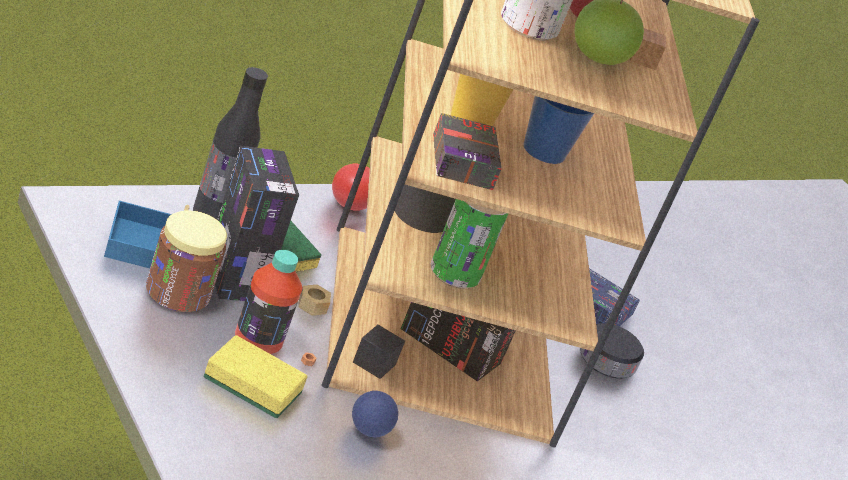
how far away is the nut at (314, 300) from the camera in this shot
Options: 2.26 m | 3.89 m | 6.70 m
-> 2.26 m
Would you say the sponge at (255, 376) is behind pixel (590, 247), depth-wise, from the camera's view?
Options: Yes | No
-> No
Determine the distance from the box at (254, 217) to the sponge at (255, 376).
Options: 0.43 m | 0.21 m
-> 0.21 m
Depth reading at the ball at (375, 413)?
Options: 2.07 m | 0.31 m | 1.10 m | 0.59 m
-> 2.07 m
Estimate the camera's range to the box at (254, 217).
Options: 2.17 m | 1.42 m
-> 2.17 m
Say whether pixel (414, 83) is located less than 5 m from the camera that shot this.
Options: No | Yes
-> Yes
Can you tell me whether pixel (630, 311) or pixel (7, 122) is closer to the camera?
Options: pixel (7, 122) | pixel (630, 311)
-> pixel (630, 311)
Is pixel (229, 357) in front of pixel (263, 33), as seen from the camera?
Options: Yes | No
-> Yes
